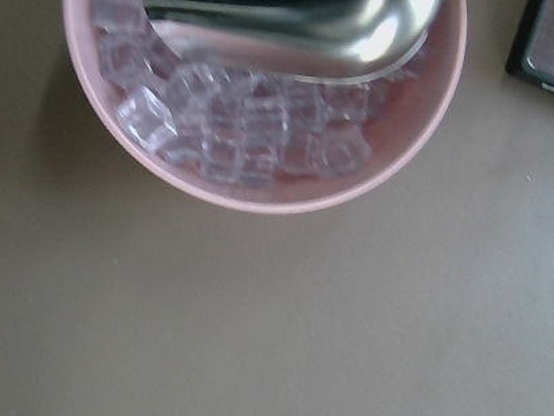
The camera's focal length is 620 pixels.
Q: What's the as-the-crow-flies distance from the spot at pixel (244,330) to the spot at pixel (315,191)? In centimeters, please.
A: 11.0
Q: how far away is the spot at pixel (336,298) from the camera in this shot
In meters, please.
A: 0.408
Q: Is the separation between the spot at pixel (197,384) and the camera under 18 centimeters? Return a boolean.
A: false
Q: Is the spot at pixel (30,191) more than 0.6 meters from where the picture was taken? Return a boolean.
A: false
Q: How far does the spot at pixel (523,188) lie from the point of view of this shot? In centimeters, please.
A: 44.4
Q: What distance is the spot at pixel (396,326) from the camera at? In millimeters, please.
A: 417
